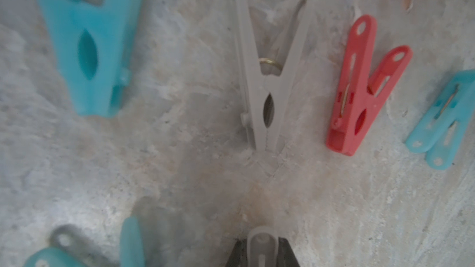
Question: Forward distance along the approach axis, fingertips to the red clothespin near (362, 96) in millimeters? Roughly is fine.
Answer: 21 mm.

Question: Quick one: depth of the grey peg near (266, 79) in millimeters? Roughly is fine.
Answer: 70 mm.

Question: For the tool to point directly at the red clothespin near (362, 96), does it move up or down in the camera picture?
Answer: Up.

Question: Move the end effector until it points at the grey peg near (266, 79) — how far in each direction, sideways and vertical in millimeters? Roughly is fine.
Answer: Right 1 mm; up 73 mm.

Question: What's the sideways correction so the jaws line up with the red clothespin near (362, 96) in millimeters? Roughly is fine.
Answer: Right 43 mm.

